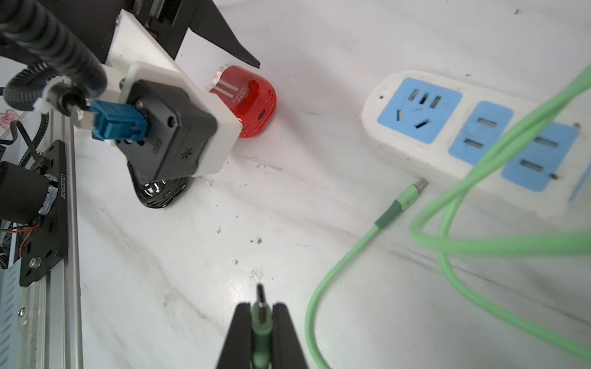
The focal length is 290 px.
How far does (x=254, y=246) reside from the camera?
0.216 m

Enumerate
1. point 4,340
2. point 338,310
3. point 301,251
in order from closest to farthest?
point 338,310 → point 301,251 → point 4,340

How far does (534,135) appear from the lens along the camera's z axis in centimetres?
14.5

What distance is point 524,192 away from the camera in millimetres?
142

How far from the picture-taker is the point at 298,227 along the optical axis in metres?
0.208

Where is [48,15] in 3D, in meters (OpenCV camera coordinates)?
(-0.063, -0.040, 0.063)

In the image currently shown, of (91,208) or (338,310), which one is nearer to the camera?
(338,310)

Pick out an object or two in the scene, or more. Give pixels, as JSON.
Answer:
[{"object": "green cable", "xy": [348, 262]}]

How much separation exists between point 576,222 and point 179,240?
0.808 ft

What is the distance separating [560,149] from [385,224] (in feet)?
0.280

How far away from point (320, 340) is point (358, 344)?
22 millimetres

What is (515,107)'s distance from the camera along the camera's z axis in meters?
0.156

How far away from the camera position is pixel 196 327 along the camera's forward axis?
0.692 ft

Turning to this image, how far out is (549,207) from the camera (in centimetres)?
13.7

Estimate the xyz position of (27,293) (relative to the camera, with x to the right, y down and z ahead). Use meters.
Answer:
(-0.312, 0.119, 0.305)

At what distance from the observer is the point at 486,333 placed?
0.154 metres

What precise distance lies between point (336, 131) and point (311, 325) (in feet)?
0.414

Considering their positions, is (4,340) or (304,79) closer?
(304,79)
